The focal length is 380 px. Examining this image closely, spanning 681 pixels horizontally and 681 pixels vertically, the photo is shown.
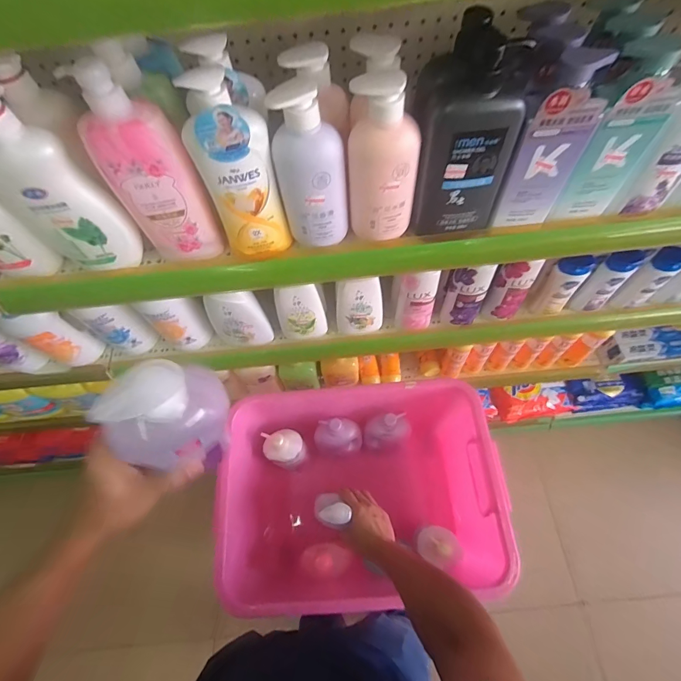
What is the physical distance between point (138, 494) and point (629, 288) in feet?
2.820

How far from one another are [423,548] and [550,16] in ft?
2.714

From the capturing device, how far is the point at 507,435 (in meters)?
1.508

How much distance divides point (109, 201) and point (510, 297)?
654 millimetres

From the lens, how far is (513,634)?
1.452 meters

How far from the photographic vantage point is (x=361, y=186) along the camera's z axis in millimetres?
441

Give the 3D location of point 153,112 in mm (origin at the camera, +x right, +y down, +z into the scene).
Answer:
(-186, -227, 377)

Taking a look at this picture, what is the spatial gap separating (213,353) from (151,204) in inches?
15.71

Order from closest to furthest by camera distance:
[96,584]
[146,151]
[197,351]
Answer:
1. [146,151]
2. [197,351]
3. [96,584]

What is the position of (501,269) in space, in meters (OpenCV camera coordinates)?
(0.285, -0.125, 0.672)

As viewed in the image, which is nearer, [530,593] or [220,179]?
[220,179]

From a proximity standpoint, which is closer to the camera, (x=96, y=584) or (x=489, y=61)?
(x=489, y=61)

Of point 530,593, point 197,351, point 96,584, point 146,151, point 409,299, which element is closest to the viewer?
point 146,151

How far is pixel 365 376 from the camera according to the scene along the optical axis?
1.030 meters

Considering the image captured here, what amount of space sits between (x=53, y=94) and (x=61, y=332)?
0.425m

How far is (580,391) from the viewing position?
4.144ft

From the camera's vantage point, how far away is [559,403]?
1.277m

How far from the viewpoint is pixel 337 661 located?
53.4 cm

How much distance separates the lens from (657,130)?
411 millimetres

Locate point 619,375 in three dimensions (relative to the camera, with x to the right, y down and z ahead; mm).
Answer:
(909, 115, 1236)

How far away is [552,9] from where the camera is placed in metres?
0.400

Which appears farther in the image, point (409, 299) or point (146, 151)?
point (409, 299)

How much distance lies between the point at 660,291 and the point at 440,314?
0.408m
